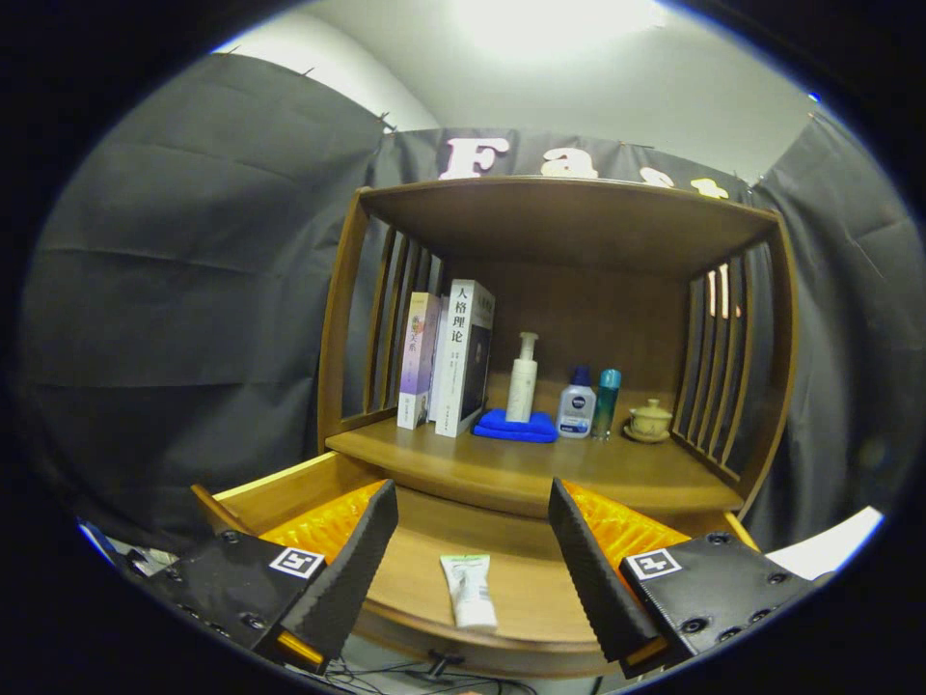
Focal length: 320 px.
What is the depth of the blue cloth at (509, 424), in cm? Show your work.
True size ≈ 12.2 cm
Opposite edges: (478, 422), (555, 428)
Size in the image = √((555 - 478)² + (428 - 422)²) = 77 px
Depth = focal length · true size / size in the image = 320 · 12.2 / 77 = 50.7 cm
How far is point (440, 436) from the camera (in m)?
0.46
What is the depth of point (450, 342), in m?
0.47
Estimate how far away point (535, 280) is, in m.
0.64
